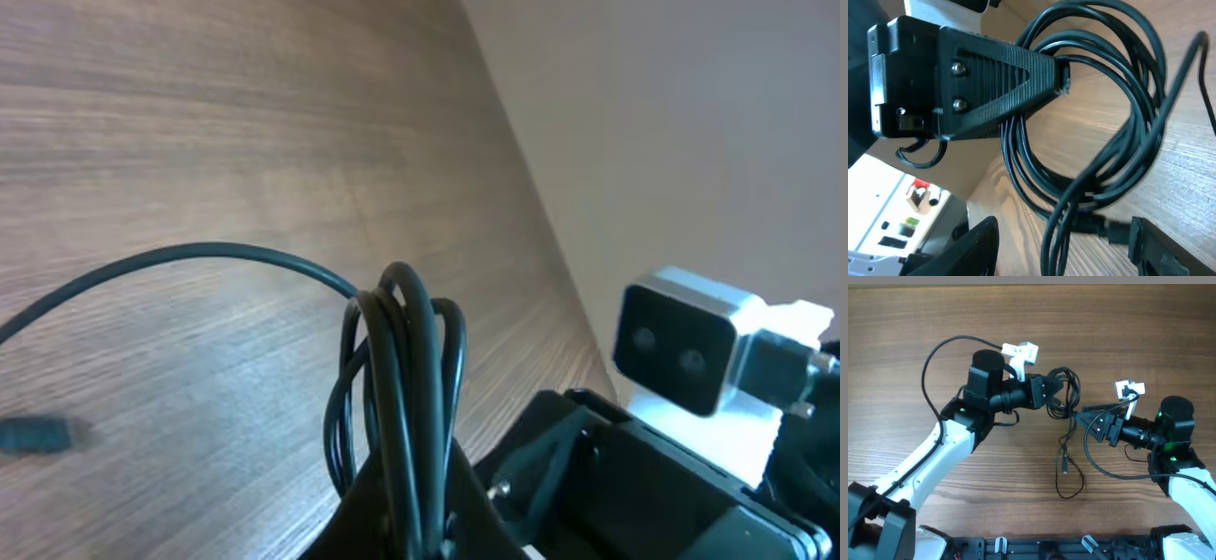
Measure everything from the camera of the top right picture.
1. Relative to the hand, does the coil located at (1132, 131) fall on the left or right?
right
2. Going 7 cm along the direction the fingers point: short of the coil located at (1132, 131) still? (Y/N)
N
